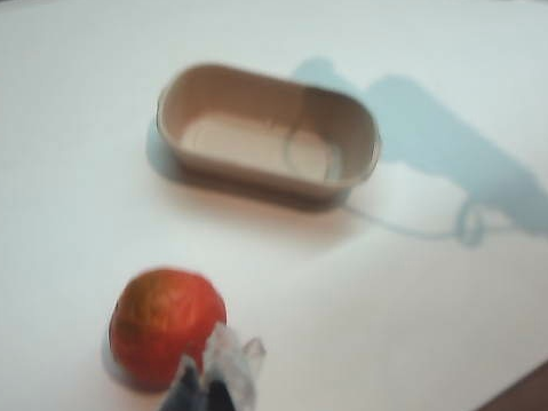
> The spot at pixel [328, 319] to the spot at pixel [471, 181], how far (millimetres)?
209
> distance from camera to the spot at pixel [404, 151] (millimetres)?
513
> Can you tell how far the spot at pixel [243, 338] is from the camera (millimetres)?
388
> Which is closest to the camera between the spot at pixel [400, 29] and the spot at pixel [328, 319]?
spot at pixel [328, 319]
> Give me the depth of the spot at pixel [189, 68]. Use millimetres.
459
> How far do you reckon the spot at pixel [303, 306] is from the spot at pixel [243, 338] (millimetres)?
54
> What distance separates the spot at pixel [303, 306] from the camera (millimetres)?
408
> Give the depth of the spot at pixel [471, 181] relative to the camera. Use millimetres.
505
